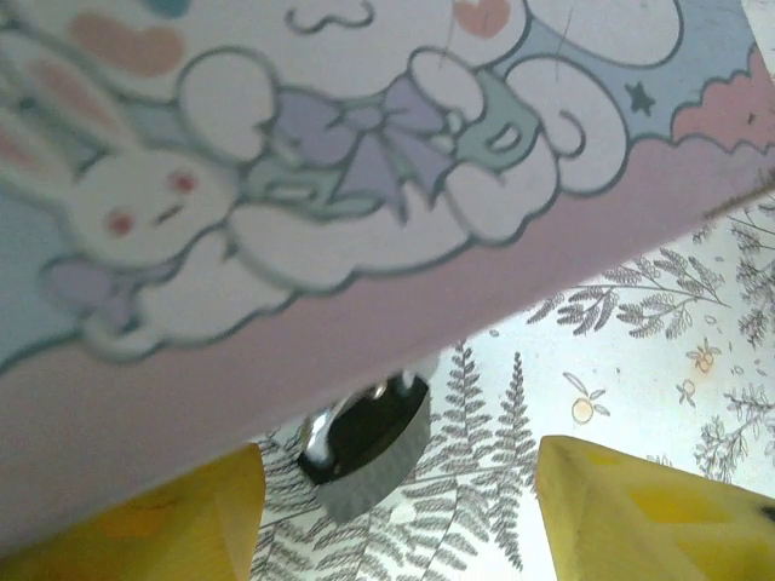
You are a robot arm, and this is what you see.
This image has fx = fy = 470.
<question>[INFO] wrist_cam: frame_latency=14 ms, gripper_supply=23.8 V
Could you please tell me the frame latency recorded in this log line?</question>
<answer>The recorded frame latency is 14 ms.</answer>
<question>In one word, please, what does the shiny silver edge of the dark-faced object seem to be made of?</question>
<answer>Metal</answer>
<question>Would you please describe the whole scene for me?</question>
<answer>A pastel item printed with cartoon characters, including a white bunny, fills the upper left of the view. Beneath it is a pale surface patterned with ferns and other plants, where a shiny object with a dark face is partly visible. Parts of a yellow gripper show along the bottom edge.</answer>
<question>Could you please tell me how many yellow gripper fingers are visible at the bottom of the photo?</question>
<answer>There are two yellow gripper fingers visible.</answer>
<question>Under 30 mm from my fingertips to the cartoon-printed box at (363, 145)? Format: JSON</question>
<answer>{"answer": false}</answer>
